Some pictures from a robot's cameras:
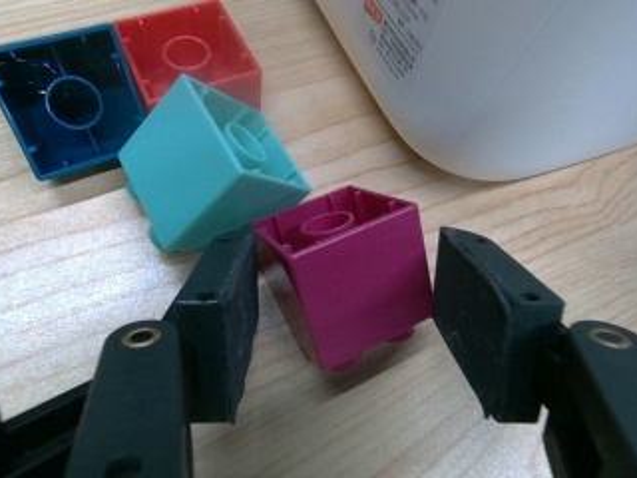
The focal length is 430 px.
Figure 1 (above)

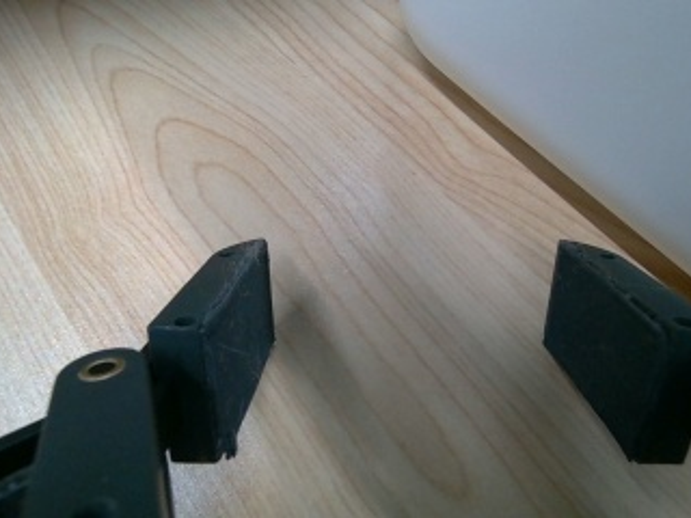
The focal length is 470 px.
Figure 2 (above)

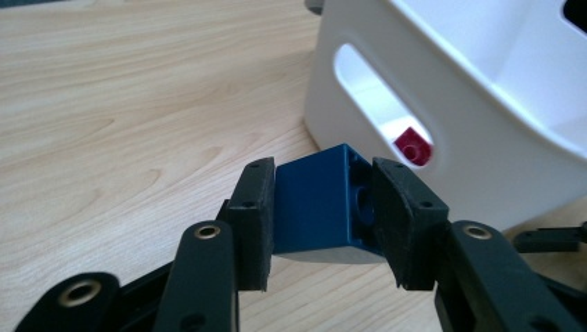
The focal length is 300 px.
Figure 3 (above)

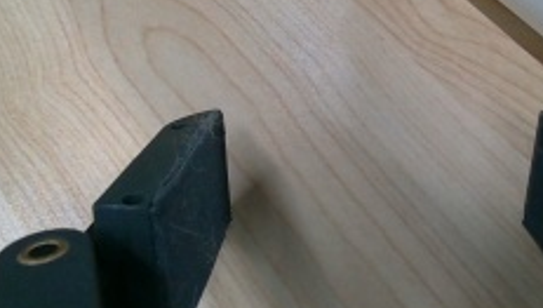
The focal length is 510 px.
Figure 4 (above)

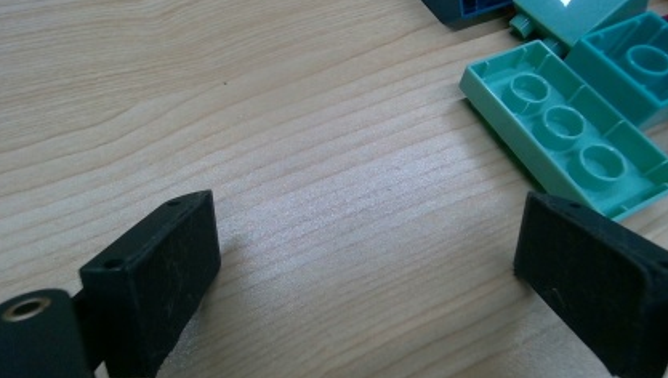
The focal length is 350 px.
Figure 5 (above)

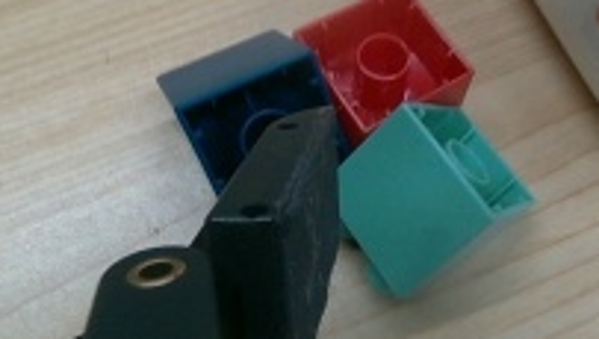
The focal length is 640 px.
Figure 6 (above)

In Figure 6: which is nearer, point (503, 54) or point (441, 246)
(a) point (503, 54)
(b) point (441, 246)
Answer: b
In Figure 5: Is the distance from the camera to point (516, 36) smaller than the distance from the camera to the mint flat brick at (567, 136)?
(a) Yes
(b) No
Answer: b
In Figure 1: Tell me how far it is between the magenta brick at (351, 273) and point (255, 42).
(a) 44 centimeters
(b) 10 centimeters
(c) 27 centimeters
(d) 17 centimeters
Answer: b
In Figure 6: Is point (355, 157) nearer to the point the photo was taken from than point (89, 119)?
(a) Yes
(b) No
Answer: a
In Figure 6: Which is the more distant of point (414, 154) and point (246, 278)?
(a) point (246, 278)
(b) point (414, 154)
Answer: b
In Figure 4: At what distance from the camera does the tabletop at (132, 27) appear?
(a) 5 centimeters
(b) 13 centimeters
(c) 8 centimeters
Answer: b
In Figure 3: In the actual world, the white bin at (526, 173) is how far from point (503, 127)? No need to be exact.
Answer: 2 centimeters
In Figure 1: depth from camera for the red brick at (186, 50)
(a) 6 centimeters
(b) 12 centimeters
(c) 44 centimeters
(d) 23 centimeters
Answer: b
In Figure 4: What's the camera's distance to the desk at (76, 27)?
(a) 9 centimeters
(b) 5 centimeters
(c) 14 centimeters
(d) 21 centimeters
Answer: c
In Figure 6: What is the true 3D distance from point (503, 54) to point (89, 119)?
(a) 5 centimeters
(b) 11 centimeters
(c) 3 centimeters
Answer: b
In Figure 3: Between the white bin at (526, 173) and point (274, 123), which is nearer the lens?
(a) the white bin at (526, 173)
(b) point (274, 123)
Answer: a
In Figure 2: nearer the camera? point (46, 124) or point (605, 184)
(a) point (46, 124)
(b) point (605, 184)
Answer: b
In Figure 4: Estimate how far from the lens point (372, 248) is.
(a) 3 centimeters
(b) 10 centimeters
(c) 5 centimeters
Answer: b
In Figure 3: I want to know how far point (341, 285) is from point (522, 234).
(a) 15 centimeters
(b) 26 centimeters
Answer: a
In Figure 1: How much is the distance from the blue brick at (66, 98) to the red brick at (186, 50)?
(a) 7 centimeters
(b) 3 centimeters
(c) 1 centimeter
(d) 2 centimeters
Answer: b
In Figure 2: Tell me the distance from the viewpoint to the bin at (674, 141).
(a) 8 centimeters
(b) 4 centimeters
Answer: a
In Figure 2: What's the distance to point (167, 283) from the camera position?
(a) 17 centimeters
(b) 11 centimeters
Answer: b
